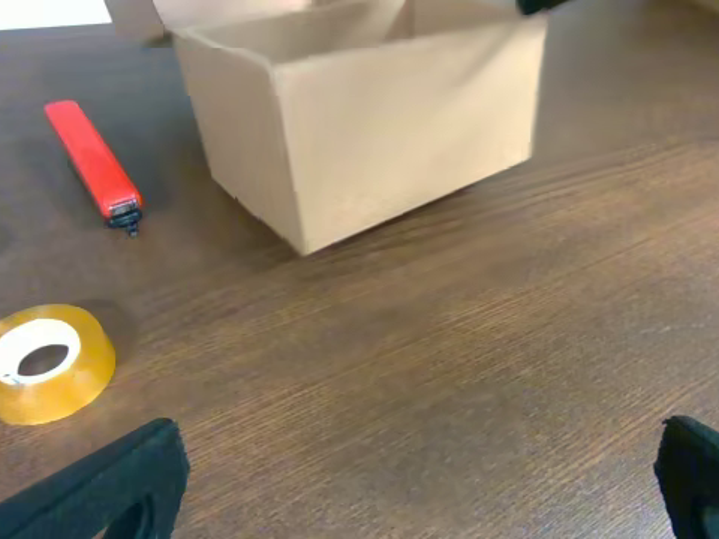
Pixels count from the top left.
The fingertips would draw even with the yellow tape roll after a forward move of 9.1 centimetres.
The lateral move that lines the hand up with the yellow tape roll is 17.2 centimetres to the left.
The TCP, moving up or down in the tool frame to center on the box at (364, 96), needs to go 4.2 centimetres up.
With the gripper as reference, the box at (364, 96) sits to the left.
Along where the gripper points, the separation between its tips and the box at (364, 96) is 19.8 centimetres.
